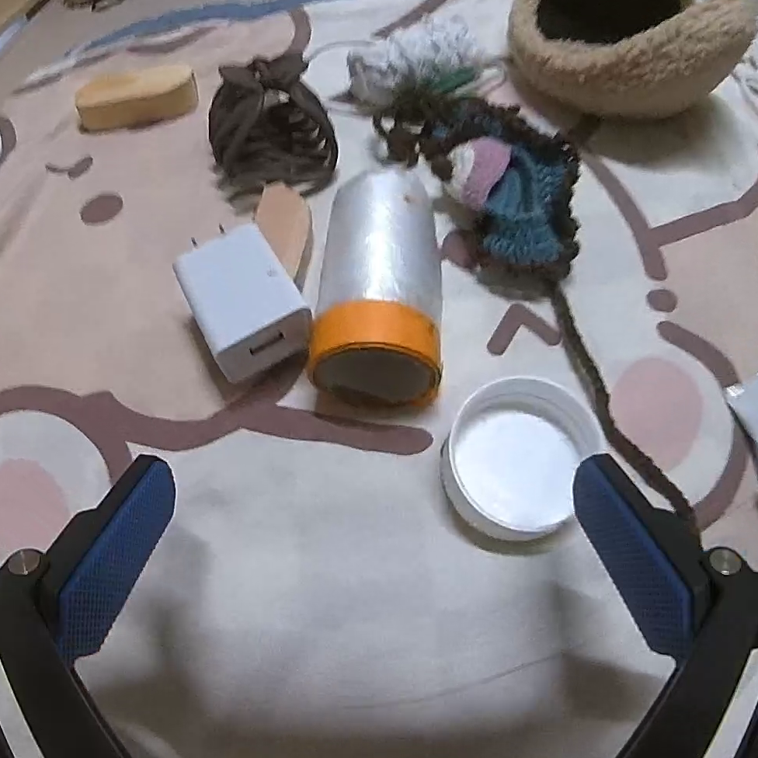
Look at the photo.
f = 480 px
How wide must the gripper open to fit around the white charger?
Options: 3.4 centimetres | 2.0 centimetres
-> 3.4 centimetres
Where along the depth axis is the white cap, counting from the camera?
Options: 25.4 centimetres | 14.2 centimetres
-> 14.2 centimetres
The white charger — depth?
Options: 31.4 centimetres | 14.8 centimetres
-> 14.8 centimetres
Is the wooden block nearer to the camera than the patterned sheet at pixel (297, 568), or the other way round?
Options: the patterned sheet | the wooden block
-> the patterned sheet
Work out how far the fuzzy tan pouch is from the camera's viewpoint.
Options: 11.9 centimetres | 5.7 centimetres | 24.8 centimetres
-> 24.8 centimetres
